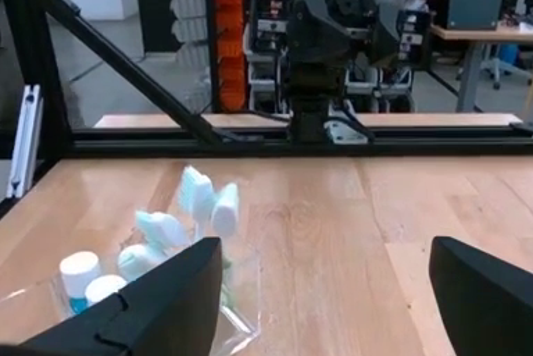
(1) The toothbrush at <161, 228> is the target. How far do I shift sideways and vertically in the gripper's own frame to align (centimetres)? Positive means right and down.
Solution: -6.7, 4.0
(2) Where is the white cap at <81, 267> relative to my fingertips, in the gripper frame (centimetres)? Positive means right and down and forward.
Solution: -13.1, 8.8, 13.4
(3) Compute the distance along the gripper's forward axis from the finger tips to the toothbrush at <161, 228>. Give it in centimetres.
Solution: 9.1
